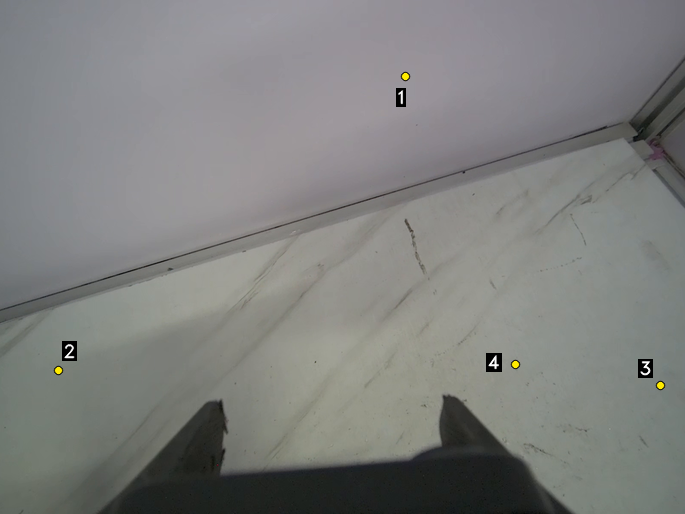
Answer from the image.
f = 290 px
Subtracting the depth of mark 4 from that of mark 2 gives 7 cm.
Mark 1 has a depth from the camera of 27 cm.
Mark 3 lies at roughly 27 cm from the camera.
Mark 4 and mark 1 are 28 cm apart.
